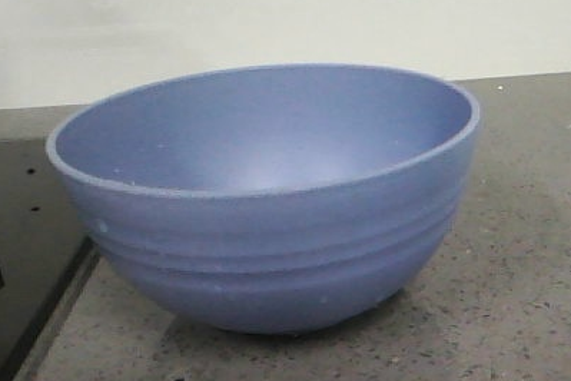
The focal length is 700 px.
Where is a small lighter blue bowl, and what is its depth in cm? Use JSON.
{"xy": [264, 191], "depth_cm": 19.1}
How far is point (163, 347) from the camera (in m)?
0.256
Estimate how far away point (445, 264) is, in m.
0.301
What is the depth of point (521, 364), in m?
0.238
